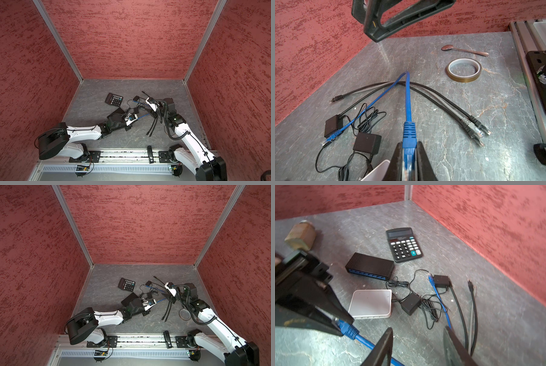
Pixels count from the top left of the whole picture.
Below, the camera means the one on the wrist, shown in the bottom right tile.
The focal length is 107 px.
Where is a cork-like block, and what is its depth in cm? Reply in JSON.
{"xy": [300, 235], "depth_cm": 35.1}
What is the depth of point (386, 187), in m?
0.68
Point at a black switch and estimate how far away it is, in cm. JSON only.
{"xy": [370, 266], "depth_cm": 35.0}
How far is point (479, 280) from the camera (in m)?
0.41
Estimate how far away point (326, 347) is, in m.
0.24
